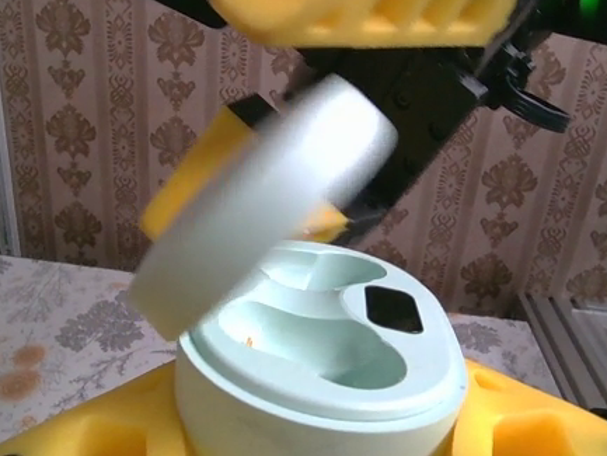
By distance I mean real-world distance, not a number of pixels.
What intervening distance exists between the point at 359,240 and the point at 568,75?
1.765ft

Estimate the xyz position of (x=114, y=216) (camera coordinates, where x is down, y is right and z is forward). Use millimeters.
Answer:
(-16, -261, 756)

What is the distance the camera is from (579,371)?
1.984 ft

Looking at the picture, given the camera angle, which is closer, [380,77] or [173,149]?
[380,77]

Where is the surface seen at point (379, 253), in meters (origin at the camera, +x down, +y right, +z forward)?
(0.033, 0.101, 0.734)

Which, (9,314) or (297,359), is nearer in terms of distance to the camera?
(297,359)

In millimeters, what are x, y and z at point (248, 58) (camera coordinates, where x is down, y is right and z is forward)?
(-202, -65, 640)

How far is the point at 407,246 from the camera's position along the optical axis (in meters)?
0.73

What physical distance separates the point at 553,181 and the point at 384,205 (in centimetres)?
55.7

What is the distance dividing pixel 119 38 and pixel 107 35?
16 mm

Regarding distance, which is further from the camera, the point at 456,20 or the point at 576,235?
the point at 576,235

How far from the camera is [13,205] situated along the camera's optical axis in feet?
2.50

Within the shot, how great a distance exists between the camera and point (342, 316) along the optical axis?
8.1cm

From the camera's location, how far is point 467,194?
684 millimetres

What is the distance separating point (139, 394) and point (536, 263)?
2.351ft

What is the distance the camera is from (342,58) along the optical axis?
17.3cm

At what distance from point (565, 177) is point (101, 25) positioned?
0.59 meters

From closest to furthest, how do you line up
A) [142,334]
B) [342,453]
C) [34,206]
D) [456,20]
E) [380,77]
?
[342,453] < [456,20] < [380,77] < [142,334] < [34,206]

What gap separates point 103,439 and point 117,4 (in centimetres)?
65.7

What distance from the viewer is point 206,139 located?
0.558 feet

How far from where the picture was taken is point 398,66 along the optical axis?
162 millimetres

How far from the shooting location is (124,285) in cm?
68.1

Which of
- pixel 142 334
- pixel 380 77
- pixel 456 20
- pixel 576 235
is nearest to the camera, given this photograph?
pixel 456 20
